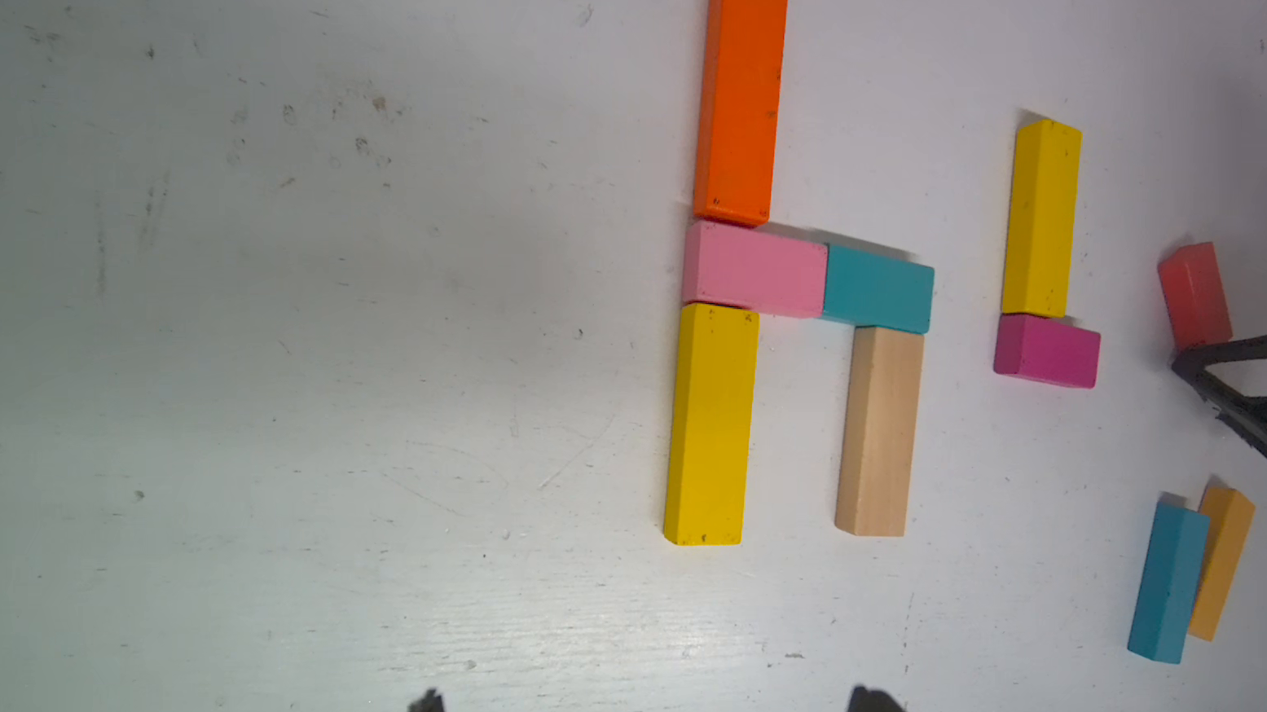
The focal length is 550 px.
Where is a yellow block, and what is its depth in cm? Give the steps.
Location: (719, 333)
Edge pixels: (702, 544), (721, 306)
Span in pixels = sqrt((721 - 702)**2 + (544 - 306)**2) = 239 px
Real span ~ 8.8 cm
Depth = focal length * real span / span in pixels = 550 * 8.8 / 239 = 20.3 cm
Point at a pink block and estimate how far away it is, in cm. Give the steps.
Location: (745, 269)
Edge pixels: (749, 308), (760, 233)
Span in pixels = sqrt((760 - 749)**2 + (308 - 233)**2) = 76 px
Real span ~ 2.8 cm
Depth = focal length * real span / span in pixels = 550 * 2.8 / 76 = 20.3 cm
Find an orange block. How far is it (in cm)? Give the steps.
Location: (745, 32)
Edge pixels: (701, 91), (778, 98)
Span in pixels = sqrt((778 - 701)**2 + (98 - 91)**2) = 77 px
Real span ~ 3.1 cm
Depth = focal length * real span / span in pixels = 550 * 3.1 / 77 = 22.1 cm
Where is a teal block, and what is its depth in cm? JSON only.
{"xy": [876, 289], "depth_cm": 23.8}
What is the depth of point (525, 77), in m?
0.20
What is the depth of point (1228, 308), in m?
0.35
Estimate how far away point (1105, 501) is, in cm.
32.1
